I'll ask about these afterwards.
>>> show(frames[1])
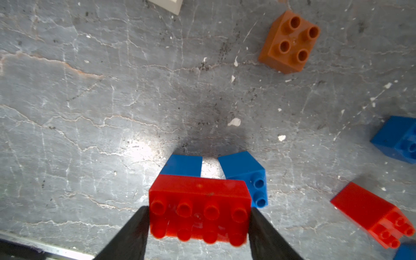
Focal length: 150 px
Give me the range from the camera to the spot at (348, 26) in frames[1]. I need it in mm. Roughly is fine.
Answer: 130 mm
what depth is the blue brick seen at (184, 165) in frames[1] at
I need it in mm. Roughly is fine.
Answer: 127 mm
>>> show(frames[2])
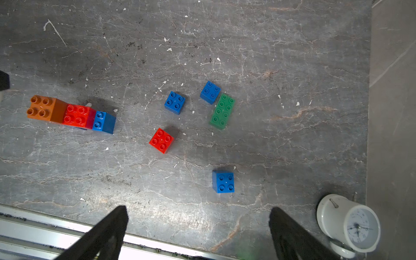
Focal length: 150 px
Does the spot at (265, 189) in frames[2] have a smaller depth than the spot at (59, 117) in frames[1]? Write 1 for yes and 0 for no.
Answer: 0
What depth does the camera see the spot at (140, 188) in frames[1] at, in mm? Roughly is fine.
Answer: 154 mm
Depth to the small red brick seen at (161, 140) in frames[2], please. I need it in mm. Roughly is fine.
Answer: 257 mm
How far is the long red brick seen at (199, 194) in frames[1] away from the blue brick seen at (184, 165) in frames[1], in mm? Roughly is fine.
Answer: 46 mm
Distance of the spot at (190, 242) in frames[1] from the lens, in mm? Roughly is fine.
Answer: 172 mm
